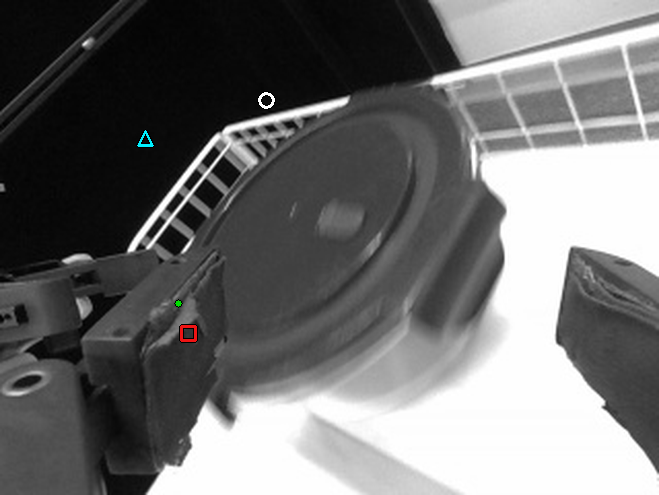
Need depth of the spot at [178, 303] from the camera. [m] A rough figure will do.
0.08

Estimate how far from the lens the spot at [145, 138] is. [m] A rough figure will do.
0.80

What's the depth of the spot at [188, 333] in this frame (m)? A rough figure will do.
0.08

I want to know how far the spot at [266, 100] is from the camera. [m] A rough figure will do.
0.92

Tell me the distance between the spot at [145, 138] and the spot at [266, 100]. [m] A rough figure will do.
0.25

